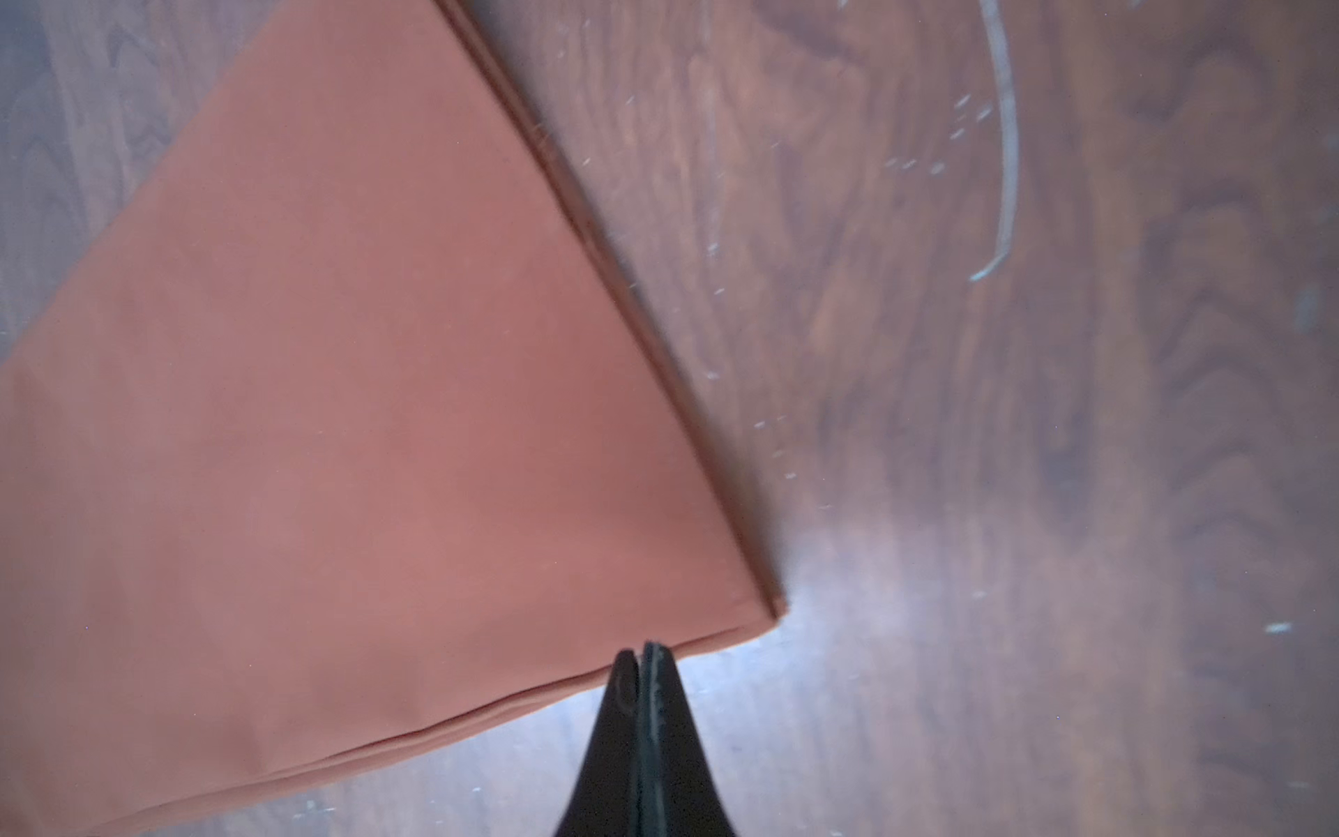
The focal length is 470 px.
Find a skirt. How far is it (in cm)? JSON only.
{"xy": [361, 433], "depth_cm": 17.6}
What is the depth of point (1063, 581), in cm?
13.1
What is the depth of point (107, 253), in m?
0.195
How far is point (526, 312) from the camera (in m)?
0.158
